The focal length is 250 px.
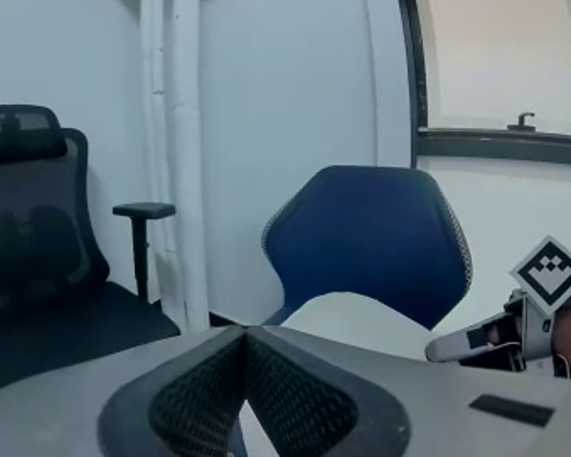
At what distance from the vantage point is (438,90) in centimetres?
85.4

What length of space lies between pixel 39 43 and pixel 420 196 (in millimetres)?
1278

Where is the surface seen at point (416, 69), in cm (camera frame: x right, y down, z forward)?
(49.8, -55.5, 79.8)

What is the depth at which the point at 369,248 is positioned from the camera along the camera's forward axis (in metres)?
0.547

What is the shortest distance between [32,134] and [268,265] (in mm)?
930

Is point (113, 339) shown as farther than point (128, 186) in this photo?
No

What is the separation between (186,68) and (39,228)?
2.253 ft

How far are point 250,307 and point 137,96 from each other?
1081 millimetres

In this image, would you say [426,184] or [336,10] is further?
[336,10]

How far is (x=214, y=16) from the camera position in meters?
0.769

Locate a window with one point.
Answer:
(512, 59)

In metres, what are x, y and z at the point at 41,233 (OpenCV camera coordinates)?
(-0.729, 0.034, 0.559)

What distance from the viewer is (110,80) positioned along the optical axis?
0.804 meters

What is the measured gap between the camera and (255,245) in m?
0.973

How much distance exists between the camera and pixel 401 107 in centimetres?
64.9

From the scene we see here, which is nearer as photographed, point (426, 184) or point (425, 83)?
point (426, 184)

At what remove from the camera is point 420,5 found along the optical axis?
75.7 cm

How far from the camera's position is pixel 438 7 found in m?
0.739
